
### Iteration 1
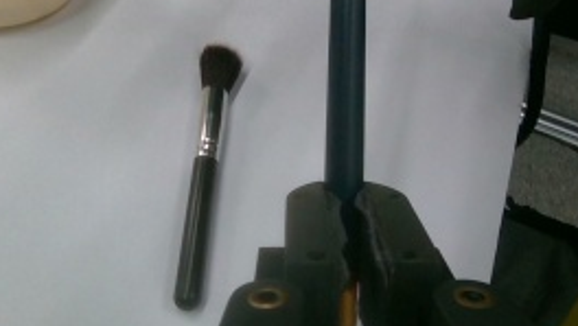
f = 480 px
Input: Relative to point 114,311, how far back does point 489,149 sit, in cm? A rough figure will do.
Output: Around 8 cm.
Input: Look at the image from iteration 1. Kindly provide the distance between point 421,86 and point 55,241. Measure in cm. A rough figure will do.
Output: Around 22 cm.
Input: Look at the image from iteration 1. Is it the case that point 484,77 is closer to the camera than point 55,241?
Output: No.

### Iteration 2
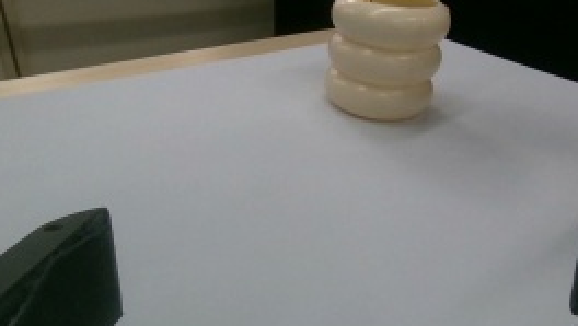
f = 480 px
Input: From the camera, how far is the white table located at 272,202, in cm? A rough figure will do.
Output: Around 31 cm.

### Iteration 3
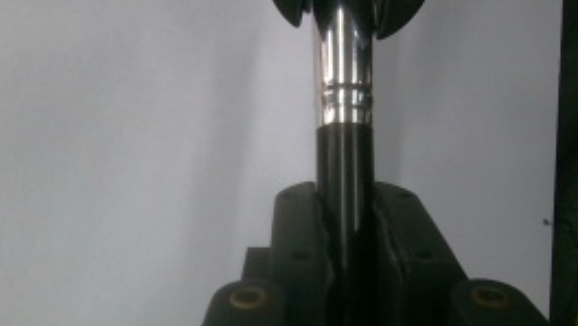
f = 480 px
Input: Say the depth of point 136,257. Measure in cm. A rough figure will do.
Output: Around 15 cm.
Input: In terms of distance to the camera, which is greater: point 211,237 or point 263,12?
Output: Point 263,12.
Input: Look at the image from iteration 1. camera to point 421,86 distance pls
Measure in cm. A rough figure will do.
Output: Around 30 cm.
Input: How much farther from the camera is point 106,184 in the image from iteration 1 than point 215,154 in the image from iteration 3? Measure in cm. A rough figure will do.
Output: 7 cm.
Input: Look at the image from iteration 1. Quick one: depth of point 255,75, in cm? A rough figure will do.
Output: Around 29 cm.
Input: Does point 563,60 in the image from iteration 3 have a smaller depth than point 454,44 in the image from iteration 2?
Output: Yes.
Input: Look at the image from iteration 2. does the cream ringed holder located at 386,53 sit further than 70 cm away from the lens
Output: No.
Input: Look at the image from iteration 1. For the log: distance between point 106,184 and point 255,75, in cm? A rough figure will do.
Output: Around 11 cm.
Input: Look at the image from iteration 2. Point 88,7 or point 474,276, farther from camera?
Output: Point 88,7.
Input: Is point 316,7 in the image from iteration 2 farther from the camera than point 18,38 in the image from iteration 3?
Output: Yes.
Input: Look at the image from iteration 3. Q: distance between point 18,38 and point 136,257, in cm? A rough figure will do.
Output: Around 10 cm.
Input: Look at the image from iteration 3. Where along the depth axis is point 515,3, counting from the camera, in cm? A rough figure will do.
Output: Around 18 cm.
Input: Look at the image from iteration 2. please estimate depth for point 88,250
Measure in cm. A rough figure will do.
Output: Around 8 cm.
